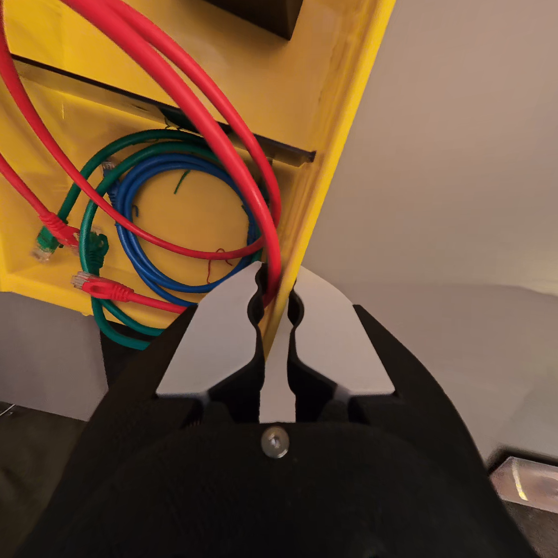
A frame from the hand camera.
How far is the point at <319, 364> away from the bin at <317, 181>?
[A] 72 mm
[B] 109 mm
A
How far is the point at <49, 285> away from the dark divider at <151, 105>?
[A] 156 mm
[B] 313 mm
A
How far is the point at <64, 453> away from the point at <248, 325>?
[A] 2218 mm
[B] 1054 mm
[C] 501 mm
C
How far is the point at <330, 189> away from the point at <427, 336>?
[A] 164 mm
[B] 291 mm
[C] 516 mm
A
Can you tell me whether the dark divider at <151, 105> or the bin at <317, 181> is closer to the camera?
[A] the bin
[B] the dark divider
A
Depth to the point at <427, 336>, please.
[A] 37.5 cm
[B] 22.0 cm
B
